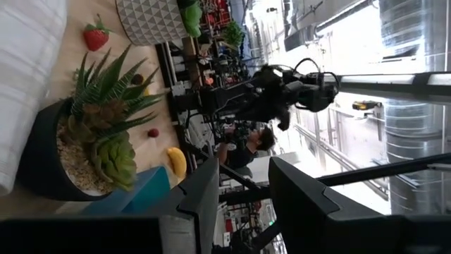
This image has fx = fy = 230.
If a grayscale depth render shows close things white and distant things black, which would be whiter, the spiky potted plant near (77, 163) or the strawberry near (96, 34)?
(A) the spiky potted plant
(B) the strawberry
(A)
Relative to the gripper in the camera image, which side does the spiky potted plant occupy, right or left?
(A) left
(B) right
(A)
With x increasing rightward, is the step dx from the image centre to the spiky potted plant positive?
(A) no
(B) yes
(A)
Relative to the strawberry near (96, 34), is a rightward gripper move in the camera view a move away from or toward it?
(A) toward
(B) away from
(B)
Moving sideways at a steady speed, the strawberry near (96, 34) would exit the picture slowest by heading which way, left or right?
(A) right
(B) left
(A)
